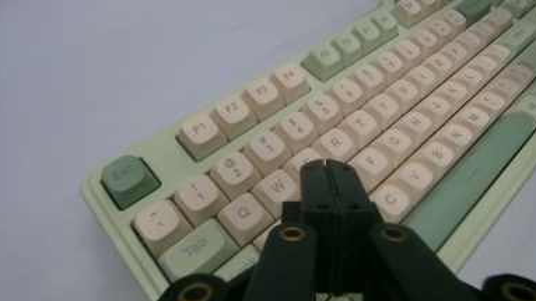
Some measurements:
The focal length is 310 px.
How much jaw opening does the green Esc key at (130, 182) require?
Answer: ~0.7 inches
Please estimate how far the green Esc key at (130, 182) lies from the keyboard at (435, 97).
Answer: ~6.4 inches
Please tell me the depth of the keyboard at (435, 97) as seen from the camera.
Answer: ~6.8 inches
